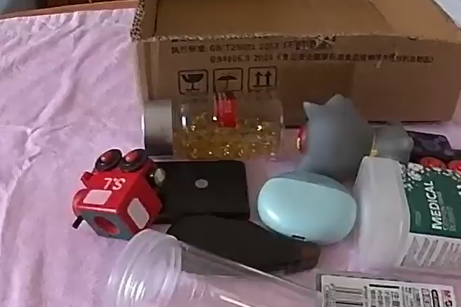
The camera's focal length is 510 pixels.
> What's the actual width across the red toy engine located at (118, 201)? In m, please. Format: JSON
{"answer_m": 0.050}
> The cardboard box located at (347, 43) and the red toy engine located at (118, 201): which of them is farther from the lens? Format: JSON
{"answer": "cardboard box"}
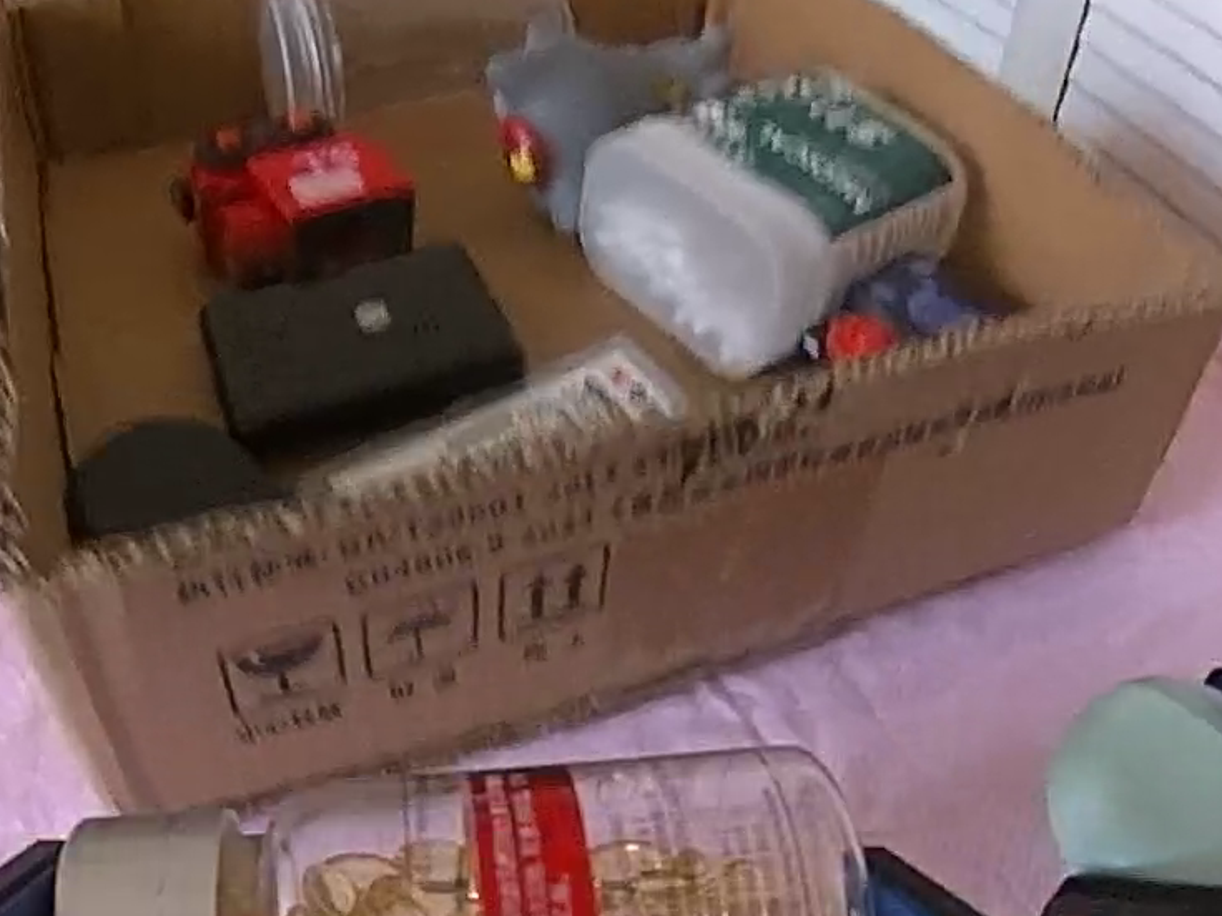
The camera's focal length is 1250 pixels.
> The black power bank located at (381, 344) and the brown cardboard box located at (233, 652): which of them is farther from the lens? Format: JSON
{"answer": "black power bank"}
